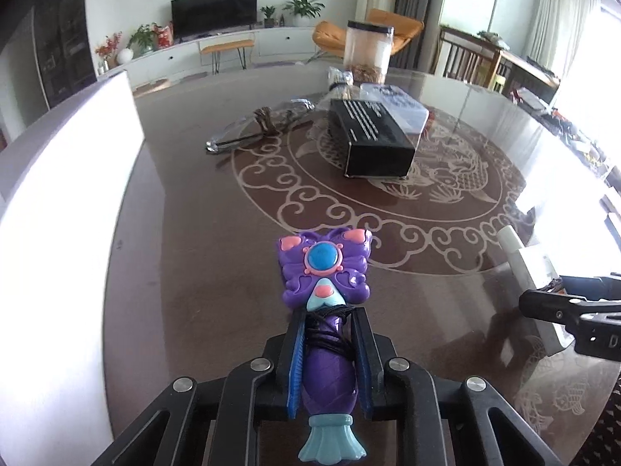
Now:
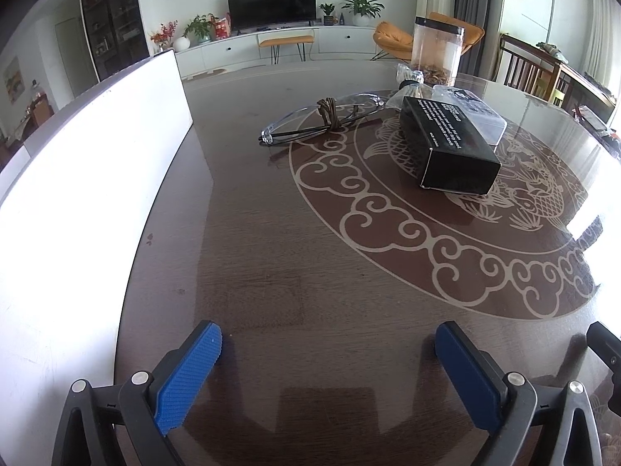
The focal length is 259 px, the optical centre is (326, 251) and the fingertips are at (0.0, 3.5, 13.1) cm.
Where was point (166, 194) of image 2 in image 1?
[127, 207]
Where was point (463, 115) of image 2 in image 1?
[385, 110]
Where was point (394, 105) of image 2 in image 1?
[323, 107]
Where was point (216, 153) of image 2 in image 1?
[167, 165]
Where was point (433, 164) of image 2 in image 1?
[353, 156]
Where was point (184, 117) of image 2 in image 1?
[137, 135]
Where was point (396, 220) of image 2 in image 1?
[324, 205]
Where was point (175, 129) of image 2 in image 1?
[130, 147]
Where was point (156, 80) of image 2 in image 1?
[111, 106]
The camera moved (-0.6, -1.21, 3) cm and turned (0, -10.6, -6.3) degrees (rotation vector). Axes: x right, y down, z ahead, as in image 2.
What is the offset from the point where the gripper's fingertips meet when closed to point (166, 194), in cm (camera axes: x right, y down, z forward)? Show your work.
Same point in image 1: (127, 207)
Lens distortion: too large to triangulate
Estimated depth ≈ 17.3 cm
Right of the camera ≈ -12.7 cm
Down from the camera ≈ -4.5 cm
Offset = (right, down, depth) − fingertips = (-12.7, -4.5, 17.3) − (0.0, 3.5, 13.1) = (-12.7, -8.0, 4.2) cm
If I closed now, would that point be between the fingertips? no
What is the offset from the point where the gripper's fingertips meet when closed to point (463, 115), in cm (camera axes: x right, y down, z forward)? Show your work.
Same point in image 1: (385, 110)
Lens distortion: too large to triangulate
Estimated depth ≈ 17.5 cm
Right of the camera ≈ 11.7 cm
Down from the camera ≈ -11.6 cm
Offset = (right, down, depth) − fingertips = (11.7, -11.6, 17.5) − (0.0, 3.5, 13.1) = (11.7, -15.1, 4.4) cm
If I closed now, would that point be between the fingertips? no
